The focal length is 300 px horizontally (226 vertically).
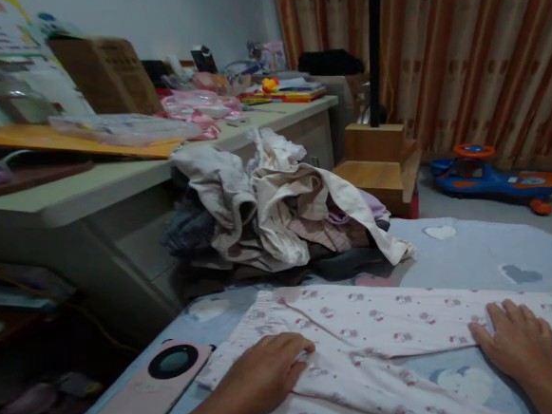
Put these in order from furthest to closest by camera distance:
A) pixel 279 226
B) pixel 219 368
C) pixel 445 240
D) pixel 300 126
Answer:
pixel 300 126 → pixel 445 240 → pixel 279 226 → pixel 219 368

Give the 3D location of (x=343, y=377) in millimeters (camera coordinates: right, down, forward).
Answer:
(74, 280, 320)

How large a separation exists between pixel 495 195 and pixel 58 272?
1.972m

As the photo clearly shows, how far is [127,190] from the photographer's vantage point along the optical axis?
0.500 m

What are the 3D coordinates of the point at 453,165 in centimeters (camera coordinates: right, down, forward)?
(109.3, -37.5, 172.2)

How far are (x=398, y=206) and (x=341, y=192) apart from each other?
36.1cm

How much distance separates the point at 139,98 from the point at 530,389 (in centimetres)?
93.4

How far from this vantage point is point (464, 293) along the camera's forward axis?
1.370 ft

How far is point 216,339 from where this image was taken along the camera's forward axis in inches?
17.47

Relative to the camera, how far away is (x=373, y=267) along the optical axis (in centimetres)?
53.4

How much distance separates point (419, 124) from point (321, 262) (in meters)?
1.799

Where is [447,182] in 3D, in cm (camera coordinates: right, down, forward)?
(109.3, -24.6, 178.0)

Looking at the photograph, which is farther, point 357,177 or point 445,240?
point 357,177

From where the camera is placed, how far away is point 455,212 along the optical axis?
145.9 cm

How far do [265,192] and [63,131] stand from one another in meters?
0.358

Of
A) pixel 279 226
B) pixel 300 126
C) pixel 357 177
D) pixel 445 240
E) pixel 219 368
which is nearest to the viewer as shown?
pixel 219 368

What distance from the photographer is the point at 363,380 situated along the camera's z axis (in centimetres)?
30.8

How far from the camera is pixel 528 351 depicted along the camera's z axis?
0.841 feet

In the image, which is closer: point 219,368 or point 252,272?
point 219,368

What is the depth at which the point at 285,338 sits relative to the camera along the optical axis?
1.195 ft

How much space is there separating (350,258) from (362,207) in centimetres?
12.4

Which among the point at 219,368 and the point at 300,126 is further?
the point at 300,126

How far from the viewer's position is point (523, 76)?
4.722ft
